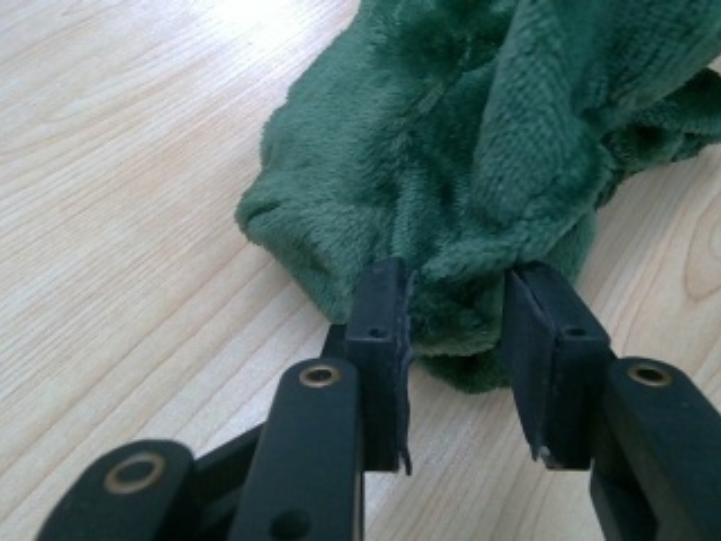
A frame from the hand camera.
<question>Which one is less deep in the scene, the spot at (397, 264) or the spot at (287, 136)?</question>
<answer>The spot at (397, 264) is closer.</answer>
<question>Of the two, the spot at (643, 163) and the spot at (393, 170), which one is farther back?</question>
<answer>I'd go with the spot at (643, 163).</answer>
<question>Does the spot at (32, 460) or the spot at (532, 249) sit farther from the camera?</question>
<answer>The spot at (32, 460) is the more distant one.</answer>
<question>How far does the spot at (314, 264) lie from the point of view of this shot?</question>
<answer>Maybe 0.109m.</answer>
